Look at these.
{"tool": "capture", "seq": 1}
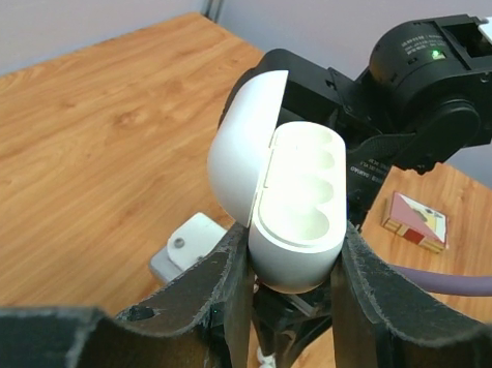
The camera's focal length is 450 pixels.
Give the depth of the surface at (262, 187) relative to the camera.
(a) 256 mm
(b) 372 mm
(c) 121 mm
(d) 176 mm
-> (c) 121 mm
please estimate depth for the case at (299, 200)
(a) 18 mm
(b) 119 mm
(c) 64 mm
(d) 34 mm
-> (b) 119 mm
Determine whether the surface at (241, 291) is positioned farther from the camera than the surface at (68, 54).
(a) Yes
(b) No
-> (b) No
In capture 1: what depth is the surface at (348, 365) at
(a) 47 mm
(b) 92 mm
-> (b) 92 mm
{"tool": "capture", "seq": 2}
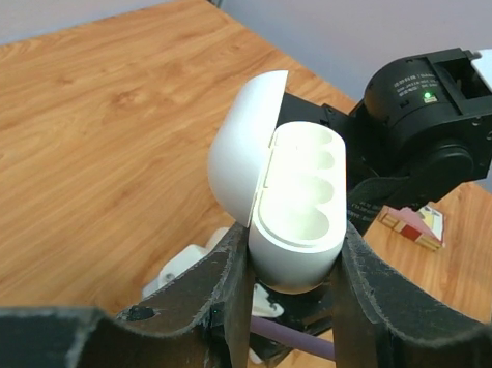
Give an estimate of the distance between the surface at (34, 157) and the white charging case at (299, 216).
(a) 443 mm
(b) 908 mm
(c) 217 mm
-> (a) 443 mm
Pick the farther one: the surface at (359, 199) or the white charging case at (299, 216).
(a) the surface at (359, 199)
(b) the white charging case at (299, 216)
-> (a) the surface at (359, 199)
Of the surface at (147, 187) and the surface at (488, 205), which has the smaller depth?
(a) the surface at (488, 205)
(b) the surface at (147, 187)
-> (b) the surface at (147, 187)
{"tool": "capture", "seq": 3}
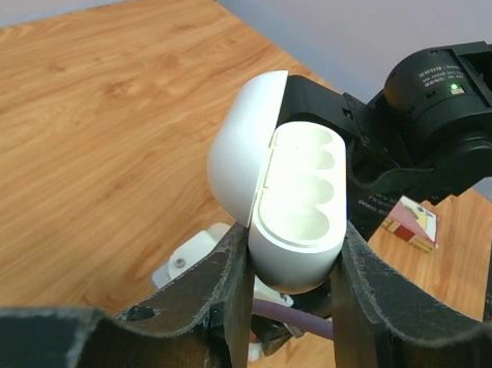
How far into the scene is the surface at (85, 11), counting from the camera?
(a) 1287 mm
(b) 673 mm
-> (b) 673 mm
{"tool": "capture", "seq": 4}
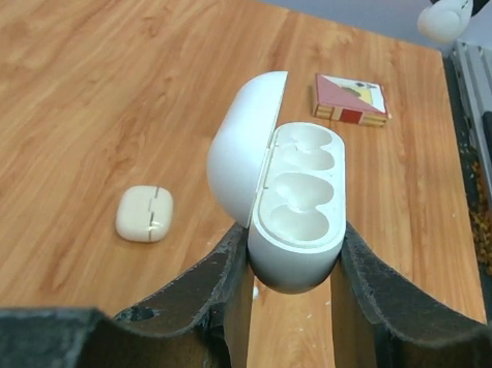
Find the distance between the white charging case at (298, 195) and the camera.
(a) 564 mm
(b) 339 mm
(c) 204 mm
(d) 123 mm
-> (d) 123 mm
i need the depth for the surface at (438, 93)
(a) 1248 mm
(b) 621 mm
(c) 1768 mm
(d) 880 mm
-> (b) 621 mm
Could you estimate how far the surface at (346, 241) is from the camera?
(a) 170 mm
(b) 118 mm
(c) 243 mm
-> (b) 118 mm
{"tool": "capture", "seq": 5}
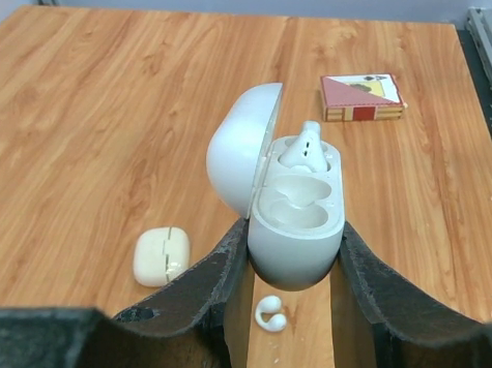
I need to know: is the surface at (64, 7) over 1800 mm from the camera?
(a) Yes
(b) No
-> (b) No
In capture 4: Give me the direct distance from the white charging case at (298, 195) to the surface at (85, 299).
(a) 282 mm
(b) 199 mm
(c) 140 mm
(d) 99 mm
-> (a) 282 mm
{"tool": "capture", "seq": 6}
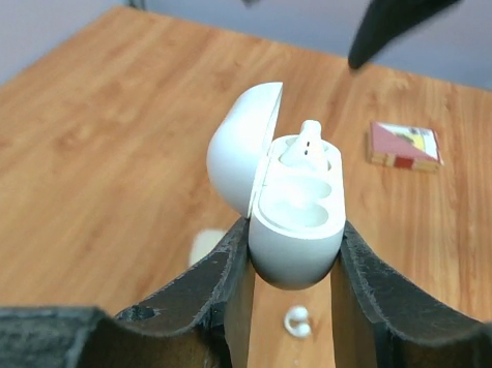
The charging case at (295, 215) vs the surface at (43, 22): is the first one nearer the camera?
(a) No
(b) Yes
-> (b) Yes
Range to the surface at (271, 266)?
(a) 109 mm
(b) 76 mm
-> (a) 109 mm
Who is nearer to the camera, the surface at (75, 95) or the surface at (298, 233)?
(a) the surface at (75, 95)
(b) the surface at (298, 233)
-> (b) the surface at (298, 233)
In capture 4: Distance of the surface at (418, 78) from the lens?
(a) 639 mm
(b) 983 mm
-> (a) 639 mm
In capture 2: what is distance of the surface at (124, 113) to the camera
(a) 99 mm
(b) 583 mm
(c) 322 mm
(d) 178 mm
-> (b) 583 mm
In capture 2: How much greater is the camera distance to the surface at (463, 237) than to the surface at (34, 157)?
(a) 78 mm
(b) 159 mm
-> (b) 159 mm
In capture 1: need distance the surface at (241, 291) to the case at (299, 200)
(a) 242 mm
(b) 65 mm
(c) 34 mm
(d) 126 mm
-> (c) 34 mm
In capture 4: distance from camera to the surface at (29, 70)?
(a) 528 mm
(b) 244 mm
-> (a) 528 mm
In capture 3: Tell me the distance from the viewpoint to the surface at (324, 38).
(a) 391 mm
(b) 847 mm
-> (b) 847 mm
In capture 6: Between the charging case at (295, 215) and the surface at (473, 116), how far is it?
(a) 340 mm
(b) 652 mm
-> (b) 652 mm
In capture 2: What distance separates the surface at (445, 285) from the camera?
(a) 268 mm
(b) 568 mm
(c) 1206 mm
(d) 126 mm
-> (b) 568 mm
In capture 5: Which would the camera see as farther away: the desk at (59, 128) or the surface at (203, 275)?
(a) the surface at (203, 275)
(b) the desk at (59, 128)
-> (b) the desk at (59, 128)
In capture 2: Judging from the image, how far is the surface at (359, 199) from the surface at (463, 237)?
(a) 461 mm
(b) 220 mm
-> (a) 461 mm
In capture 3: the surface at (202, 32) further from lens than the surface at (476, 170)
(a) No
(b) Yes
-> (b) Yes
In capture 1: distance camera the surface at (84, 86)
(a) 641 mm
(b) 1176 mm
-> (a) 641 mm
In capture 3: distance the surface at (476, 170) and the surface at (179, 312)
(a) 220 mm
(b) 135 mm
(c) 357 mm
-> (a) 220 mm
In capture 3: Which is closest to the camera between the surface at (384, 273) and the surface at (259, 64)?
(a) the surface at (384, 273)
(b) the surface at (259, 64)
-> (a) the surface at (384, 273)
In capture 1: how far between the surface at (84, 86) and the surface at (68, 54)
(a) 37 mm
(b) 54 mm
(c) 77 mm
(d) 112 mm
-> (c) 77 mm
